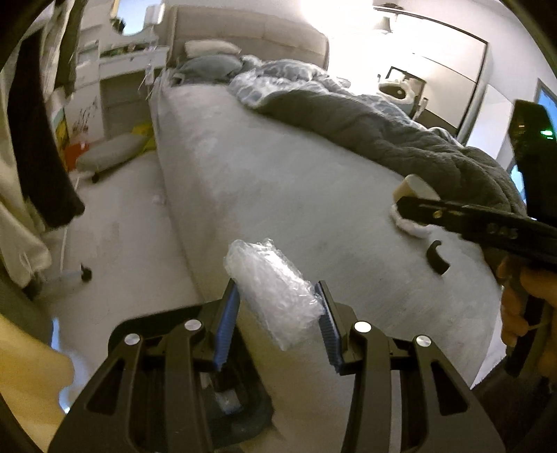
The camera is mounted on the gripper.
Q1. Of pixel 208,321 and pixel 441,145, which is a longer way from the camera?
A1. pixel 441,145

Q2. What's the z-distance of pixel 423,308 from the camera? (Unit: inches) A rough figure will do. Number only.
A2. 7

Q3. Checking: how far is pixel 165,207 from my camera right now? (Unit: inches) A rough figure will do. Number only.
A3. 32

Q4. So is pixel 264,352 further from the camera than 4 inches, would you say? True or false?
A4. true

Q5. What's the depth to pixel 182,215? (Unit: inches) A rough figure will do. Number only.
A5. 17

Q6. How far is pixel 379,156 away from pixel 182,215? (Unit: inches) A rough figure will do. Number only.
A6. 18

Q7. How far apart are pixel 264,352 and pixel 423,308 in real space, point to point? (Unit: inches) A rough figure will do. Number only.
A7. 7

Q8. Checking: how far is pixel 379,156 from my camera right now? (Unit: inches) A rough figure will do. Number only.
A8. 16

